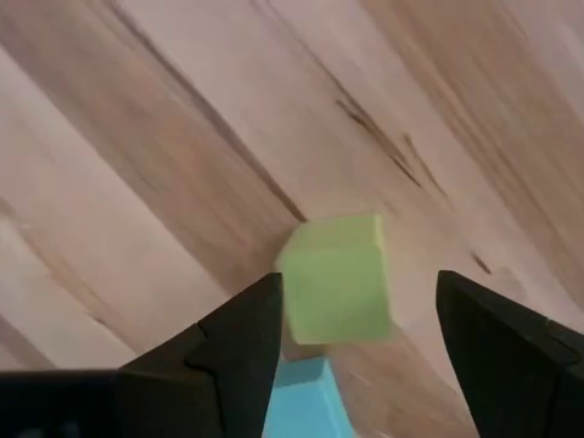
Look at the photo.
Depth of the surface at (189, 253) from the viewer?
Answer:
It's 15.2 cm away.
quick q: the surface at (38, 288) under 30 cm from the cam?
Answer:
Yes.
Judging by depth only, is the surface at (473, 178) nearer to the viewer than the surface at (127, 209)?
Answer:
Yes.
